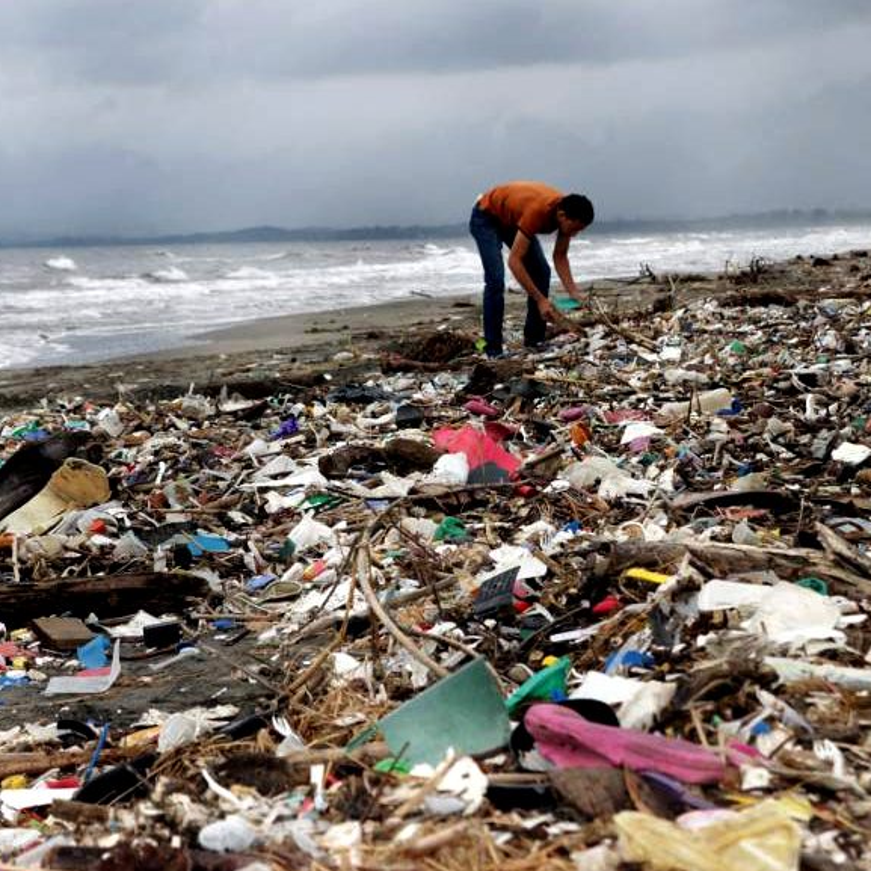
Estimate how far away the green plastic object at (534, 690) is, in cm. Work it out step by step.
Edge pixels: (508, 713), (571, 662)
True span ~ 19.6 cm
Span in pixels = sqrt((571 - 508)**2 + (713 - 662)**2) = 81 px
Focal length ~ 1060 px
Distance = focal length * true span / span in pixels = 1060 * 19.6 / 81 = 256.5 cm
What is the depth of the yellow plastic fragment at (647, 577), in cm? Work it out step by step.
Edge pixels: (625, 570), (667, 581)
True span ~ 12.9 cm
Span in pixels = sqrt((667 - 625)**2 + (581 - 570)**2) = 43 px
Distance = focal length * true span / span in pixels = 1060 * 12.9 / 43 = 318.0 cm
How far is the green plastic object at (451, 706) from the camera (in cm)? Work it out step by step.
Edge pixels: (391, 756), (501, 687)
True span ~ 29.0 cm
Span in pixels = sqrt((501 - 391)**2 + (756 - 687)**2) = 130 px
Distance = focal length * true span / span in pixels = 1060 * 29.0 / 130 = 236.5 cm
